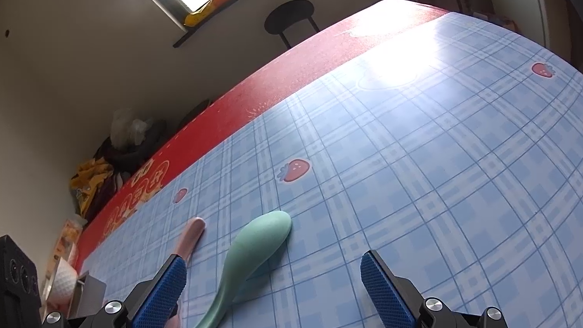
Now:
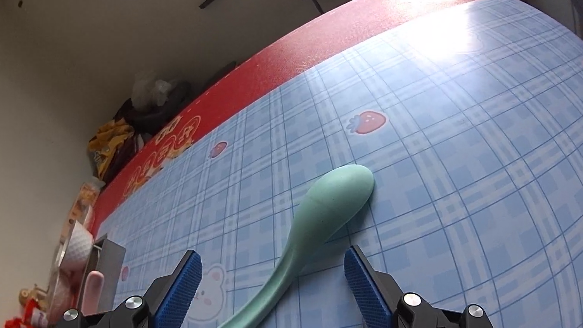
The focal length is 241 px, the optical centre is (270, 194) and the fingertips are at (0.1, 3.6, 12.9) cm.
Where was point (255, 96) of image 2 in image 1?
[213, 143]
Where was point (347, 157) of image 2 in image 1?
[274, 204]
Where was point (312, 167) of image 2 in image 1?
[248, 213]
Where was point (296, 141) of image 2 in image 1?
[238, 189]
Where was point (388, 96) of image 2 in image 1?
[315, 143]
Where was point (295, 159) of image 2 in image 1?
[236, 206]
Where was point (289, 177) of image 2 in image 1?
[230, 223]
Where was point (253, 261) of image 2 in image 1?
[200, 293]
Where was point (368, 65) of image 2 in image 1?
[305, 112]
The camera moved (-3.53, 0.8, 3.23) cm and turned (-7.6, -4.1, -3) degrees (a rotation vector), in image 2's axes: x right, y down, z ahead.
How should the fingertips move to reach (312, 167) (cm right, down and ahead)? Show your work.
In image 1: (248, 213)
Lens distortion: small
With the camera's turn undone = (248, 213) rotated by (7.6, 4.1, 3) degrees = (265, 180)
Parallax in x = 265 - 312 = -47 px
Pixels from centre = 265 - 270 = -5 px
Depth = (focal length · move right - pixels from centre · move ahead) / parallax = (241 · (-3.53) - (-5) · 3.23) / (-47) = (-850.73 - (-16.15)) / (-47) = -834.58 / (-47) = 17.8 cm
Right of the camera = (x - centre x) · depth / focal length = (312 - 270) · 17.8 / 241 = 3.1 cm
Down from the camera = (y - centre y) · depth / focal length = (167 - 194) · 17.8 / 241 = -2.0 cm
From the fingertips = (right, down, depth) - fingertips = (3.1, -2.0, 17.8) - (0.1, 3.6, 12.9) = (3.0, -5.6, 4.9) cm
Between the fingers? no
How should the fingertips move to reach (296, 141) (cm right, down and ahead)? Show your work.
In image 1: (238, 189)
Lens distortion: small
With the camera's turn undone = (238, 189) rotated by (7.6, 4.1, 3) degrees = (256, 156)
Parallax in x = 256 - 296 = -40 px
Pixels from centre = 256 - 270 = -14 px
Depth = (focal length · move right - pixels from centre · move ahead) / parallax = (241 · (-3.53) - (-14) · 3.23) / (-40) = (-850.73 - (-45.22)) / (-40) = -805.51 / (-40) = 20.1 cm
Right of the camera = (x - centre x) · depth / focal length = (296 - 270) · 20.1 / 241 = 2.2 cm
Down from the camera = (y - centre y) · depth / focal length = (141 - 194) · 20.1 / 241 = -4.4 cm
From the fingertips = (right, down, depth) - fingertips = (2.2, -4.4, 20.1) - (0.1, 3.6, 12.9) = (2.1, -8.0, 7.2) cm
Between the fingers? no
